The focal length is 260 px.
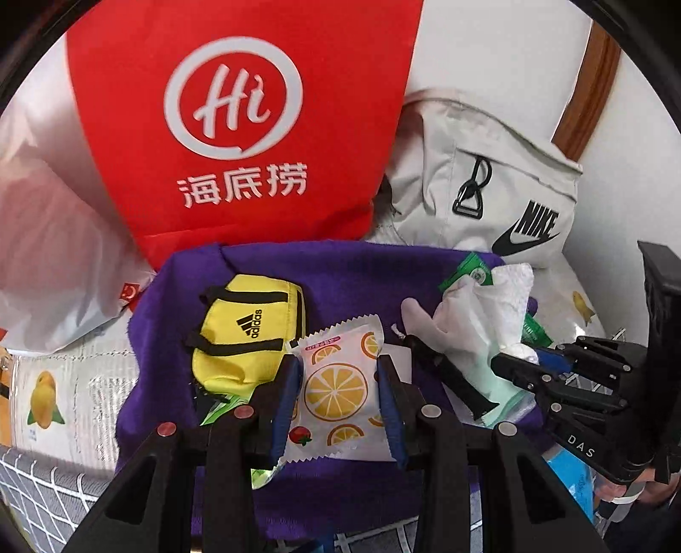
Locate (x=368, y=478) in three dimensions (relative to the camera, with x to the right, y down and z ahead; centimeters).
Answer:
(2.3, 12.7, 14.9)

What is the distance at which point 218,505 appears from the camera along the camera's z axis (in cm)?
4.0

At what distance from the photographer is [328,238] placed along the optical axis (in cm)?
23.7

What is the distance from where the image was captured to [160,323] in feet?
0.541

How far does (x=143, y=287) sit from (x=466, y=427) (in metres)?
0.276

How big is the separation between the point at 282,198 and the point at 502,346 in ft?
0.654

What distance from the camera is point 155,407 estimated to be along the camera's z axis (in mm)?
133

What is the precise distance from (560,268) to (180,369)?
546 mm

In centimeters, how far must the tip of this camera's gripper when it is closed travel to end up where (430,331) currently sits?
9.7

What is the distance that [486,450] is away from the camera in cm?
6.1

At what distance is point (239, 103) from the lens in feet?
0.383

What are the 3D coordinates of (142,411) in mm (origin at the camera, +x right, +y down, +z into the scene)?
(-127, 76, 125)

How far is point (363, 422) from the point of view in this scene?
0.110m

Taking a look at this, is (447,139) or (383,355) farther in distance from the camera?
(447,139)

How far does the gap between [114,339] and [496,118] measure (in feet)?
1.379

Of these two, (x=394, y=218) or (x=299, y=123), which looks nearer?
(x=299, y=123)

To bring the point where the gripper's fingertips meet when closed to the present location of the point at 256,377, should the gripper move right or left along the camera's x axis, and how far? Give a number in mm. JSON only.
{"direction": "left", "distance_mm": 42}

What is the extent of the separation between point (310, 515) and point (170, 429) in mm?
121

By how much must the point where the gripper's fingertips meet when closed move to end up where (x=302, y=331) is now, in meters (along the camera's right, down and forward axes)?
(-0.023, -0.010, 0.044)

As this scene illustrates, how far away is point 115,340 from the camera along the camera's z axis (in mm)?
178

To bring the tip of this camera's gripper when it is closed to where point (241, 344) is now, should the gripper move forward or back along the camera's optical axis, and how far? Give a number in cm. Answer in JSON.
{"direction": "forward", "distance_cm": 2.7}

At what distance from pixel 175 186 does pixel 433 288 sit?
0.247 metres

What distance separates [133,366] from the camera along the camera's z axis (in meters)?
0.170

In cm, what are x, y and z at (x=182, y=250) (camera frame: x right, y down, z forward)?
(-13.3, -3.9, 19.7)

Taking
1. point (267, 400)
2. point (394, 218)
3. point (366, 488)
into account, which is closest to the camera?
point (267, 400)

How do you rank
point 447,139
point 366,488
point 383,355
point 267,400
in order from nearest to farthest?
point 267,400, point 383,355, point 366,488, point 447,139

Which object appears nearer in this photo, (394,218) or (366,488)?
(366,488)
